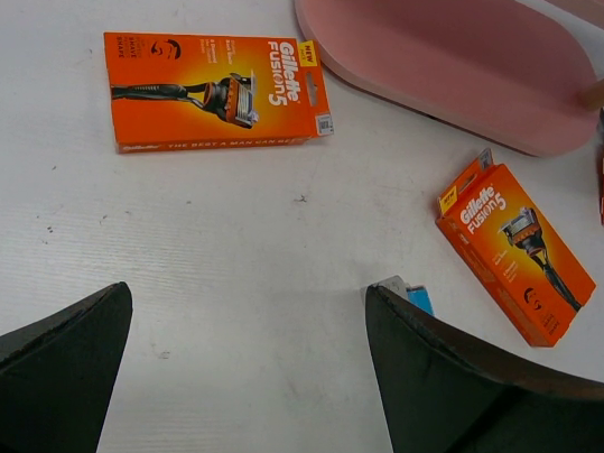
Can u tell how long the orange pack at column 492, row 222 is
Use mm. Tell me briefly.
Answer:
It's about 194 mm long.
